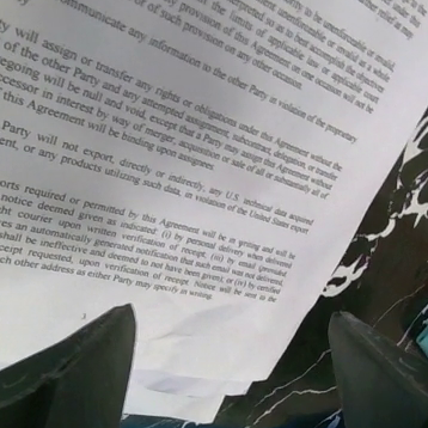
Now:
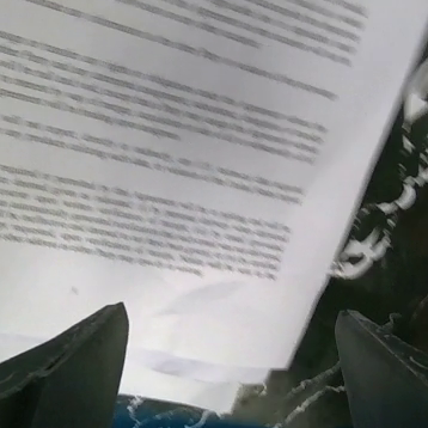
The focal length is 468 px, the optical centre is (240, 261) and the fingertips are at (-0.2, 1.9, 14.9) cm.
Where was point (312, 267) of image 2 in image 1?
[307, 289]
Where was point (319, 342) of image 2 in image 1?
[296, 355]
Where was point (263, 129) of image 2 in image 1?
[291, 166]
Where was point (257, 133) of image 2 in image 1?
[285, 169]
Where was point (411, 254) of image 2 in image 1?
[380, 276]
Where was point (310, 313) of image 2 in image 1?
[296, 330]
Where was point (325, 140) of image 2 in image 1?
[340, 178]
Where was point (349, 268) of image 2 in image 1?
[333, 289]
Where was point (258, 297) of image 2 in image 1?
[257, 318]
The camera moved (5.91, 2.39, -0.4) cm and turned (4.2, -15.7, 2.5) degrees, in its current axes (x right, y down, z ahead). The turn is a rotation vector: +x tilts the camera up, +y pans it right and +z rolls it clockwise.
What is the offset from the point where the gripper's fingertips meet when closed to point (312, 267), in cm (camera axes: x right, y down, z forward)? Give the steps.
In image 1: (307, 289)
Lens distortion: small
Corrected for the turn = (307, 289) rotated by (-4.2, 15.7, -2.5) degrees = (450, 321)
Disparity in x = 450 - 312 = 138 px
Pixels from centre = 450 - 240 = 210 px
Depth = (focal length · move right - pixels from centre · move ahead) / disparity = (468 · 5.91 - 210 · (-0.4)) / 138 = (2765.88 - (-84)) / 138 = 2849.88 / 138 = 20.7 cm
Right of the camera = (x - centre x) · depth / focal length = (312 - 240) · 20.7 / 468 = 3.2 cm
Down from the camera = (y - centre y) · depth / focal length = (267 - 261) · 20.7 / 468 = 0.3 cm
From the fingertips = (right, down, depth) - fingertips = (3.2, 0.3, 20.7) - (-0.2, 1.9, 14.9) = (3.4, -1.6, 5.8) cm
Is that point where the fingertips would close? no
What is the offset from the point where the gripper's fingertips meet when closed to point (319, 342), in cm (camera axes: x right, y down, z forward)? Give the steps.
In image 1: (296, 355)
Lens distortion: small
Corrected for the turn = (296, 355) rotated by (-4.2, 15.7, -2.5) degrees = (442, 394)
Disparity in x = 442 - 319 = 123 px
Pixels from centre = 442 - 240 = 202 px
Depth = (focal length · move right - pixels from centre · move ahead) / disparity = (468 · 5.91 - 202 · (-0.4)) / 123 = (2765.88 - (-80.8)) / 123 = 2846.68 / 123 = 23.1 cm
Right of the camera = (x - centre x) · depth / focal length = (319 - 240) · 23.1 / 468 = 3.9 cm
Down from the camera = (y - centre y) · depth / focal length = (342 - 261) · 23.1 / 468 = 4.0 cm
From the fingertips = (right, down, depth) - fingertips = (3.9, 4.0, 23.1) - (-0.2, 1.9, 14.9) = (4.1, 2.1, 8.2) cm
Is that point where the fingertips would close? no
